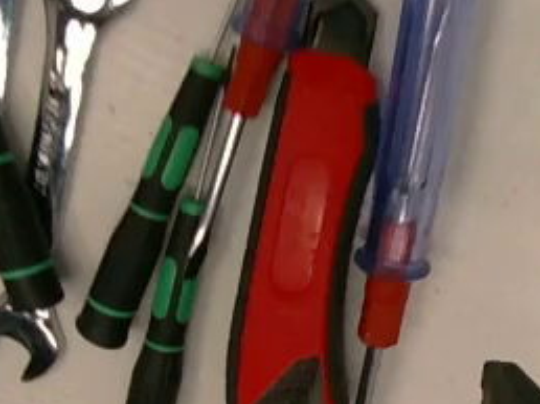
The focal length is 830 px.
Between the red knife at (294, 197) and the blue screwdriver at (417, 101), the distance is 4.6 centimeters.
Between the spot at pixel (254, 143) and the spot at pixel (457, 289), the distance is 7.9 centimeters.
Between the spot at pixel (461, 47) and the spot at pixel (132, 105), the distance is 10.2 centimeters.
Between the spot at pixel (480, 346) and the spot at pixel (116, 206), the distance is 12.6 centimeters.
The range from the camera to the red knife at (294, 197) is 24.3 centimeters.
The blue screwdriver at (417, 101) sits 22.7 centimeters from the camera.
